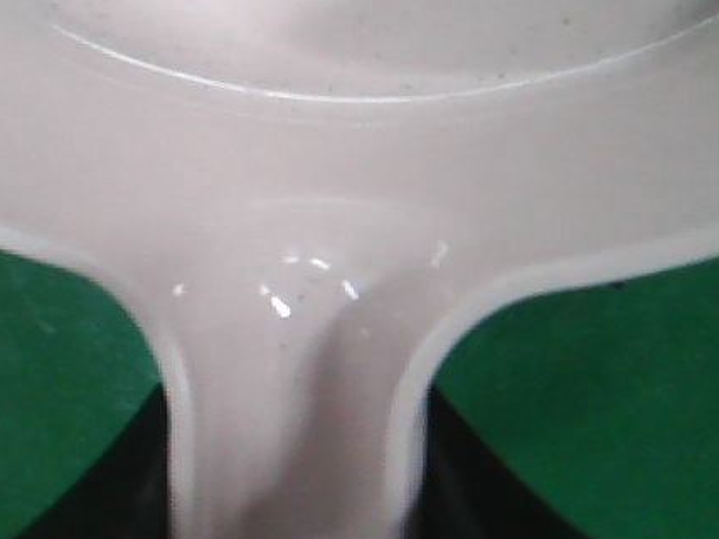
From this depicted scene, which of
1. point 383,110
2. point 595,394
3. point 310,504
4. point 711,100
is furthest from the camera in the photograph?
point 595,394

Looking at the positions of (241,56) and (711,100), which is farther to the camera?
(241,56)

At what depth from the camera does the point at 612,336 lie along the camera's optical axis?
19.2cm

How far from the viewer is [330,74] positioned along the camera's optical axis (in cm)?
16.3

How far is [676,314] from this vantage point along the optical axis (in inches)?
7.49

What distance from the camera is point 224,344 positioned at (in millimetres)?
99

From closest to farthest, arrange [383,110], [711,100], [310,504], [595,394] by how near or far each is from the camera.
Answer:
[310,504] < [711,100] < [383,110] < [595,394]

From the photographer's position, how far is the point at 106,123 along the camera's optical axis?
0.13m

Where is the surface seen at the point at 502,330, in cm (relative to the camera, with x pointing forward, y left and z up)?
(19.0, -3.2, -1.4)

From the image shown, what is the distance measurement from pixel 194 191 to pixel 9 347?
10.8 centimetres

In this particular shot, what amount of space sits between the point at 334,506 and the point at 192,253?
0.04 m

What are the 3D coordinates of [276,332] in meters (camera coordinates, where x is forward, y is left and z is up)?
(0.099, 0.010, -0.008)

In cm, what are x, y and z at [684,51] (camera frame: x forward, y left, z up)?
(12.1, -4.6, 3.1)

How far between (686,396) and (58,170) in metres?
0.15

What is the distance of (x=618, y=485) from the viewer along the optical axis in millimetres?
211

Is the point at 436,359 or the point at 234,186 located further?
the point at 234,186

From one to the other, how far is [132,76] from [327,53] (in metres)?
0.04

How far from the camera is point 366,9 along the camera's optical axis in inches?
6.21

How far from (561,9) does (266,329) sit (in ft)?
0.26

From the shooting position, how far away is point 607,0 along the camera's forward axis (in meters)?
0.13

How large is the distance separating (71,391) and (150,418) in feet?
0.39

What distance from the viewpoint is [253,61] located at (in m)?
0.16

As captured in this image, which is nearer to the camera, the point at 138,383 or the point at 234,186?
the point at 234,186
